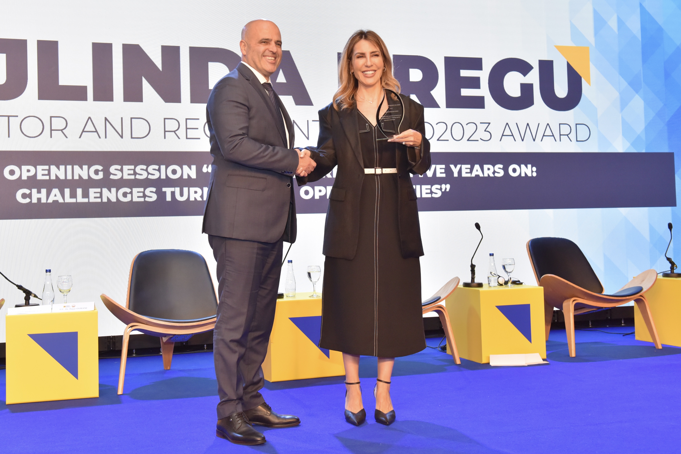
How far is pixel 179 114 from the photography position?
4992mm

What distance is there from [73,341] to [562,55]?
16.7 feet

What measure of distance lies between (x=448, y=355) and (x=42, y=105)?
3.77 m

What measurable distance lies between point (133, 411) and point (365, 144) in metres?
1.84

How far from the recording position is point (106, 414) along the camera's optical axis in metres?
3.03

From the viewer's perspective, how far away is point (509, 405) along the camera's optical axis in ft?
9.79

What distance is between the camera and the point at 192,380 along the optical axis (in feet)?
12.7

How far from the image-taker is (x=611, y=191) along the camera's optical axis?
19.2 feet

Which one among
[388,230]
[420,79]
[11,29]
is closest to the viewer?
[388,230]

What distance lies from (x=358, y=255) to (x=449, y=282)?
1938mm

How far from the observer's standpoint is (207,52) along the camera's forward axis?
16.6 feet

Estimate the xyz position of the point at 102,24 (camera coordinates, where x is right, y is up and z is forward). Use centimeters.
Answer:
(-196, 167, 483)

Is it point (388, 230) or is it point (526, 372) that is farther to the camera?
point (526, 372)

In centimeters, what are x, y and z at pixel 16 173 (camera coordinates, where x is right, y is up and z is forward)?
(-255, 42, 462)

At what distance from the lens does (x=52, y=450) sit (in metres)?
2.43

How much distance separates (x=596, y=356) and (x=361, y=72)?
292 cm

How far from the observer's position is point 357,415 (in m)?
2.69

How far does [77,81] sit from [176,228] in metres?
1.42

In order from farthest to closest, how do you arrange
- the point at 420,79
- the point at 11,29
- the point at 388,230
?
the point at 420,79 > the point at 11,29 > the point at 388,230

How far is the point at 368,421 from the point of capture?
276 cm

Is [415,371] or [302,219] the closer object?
[415,371]

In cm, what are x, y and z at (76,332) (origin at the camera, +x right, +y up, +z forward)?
(-153, -61, 341)

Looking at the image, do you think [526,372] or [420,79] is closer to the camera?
[526,372]
